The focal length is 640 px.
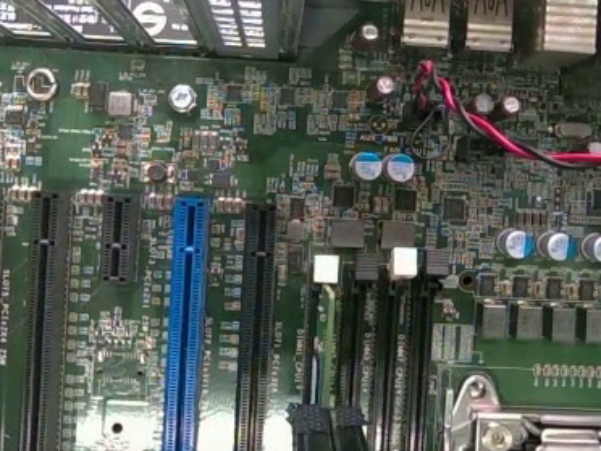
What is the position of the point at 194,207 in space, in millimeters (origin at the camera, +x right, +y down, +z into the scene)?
(-31, -5, 185)

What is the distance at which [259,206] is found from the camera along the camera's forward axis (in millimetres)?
186

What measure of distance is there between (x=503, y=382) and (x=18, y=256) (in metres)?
0.15

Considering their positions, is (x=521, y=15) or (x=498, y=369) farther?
(x=498, y=369)

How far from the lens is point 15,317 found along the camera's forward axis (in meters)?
0.19

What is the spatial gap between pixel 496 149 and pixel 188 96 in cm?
9.2

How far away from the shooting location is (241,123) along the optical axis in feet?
0.63

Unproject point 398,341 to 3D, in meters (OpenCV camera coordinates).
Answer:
(0.029, 0.035, 0.195)

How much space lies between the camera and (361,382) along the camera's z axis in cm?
19.5

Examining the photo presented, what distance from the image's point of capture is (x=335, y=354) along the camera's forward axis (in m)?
0.19

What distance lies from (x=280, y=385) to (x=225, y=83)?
0.09m

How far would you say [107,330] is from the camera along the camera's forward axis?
19.3 centimetres

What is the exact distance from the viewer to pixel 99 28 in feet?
0.56

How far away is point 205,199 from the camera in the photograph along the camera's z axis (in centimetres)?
19.2

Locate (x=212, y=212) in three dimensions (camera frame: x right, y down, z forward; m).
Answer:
(-0.027, -0.004, 0.192)

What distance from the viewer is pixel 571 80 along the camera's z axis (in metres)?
0.19

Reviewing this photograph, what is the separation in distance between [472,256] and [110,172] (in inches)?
4.44

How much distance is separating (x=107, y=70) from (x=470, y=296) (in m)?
0.13

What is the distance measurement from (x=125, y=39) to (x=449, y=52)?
9.5 cm
